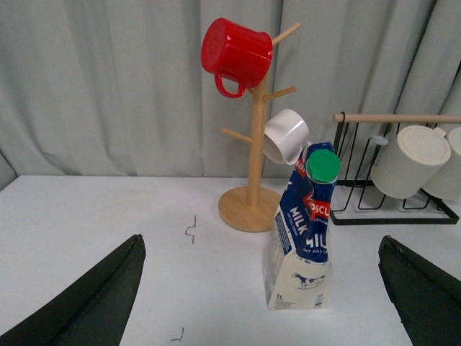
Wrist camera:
Sideways adjustment for the milk in meters? Round it. Just the number. Count right as positive.
=> +0.06
How far is the milk beyond where the jaws currently end, along the gripper axis in meters? Round it. Just the number.
=> 0.14
Please tell me if, in the camera image, the end effector must shift up or down to be aimed at the milk.
=> down
